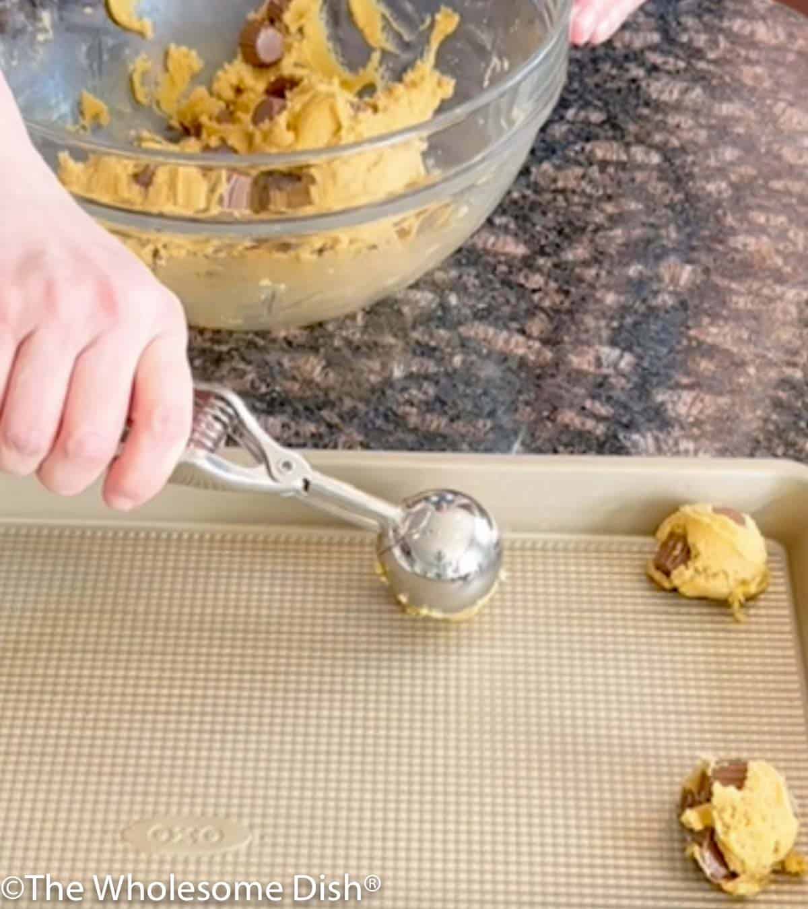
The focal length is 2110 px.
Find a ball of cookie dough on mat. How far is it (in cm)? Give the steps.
Location: (741, 825)
Edge pixels: (714, 762), (766, 885)
Apparent size = √((766 − 714)² + (885 − 762)²) = 134 px
Physical size ≈ 4.3 cm
Depth = focal length × physical size ÷ apparent size = 2110 × 4.3 ÷ 134 = 67.7 cm
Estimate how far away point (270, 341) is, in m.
0.82
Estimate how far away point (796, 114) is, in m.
0.90
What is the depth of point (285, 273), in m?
0.77
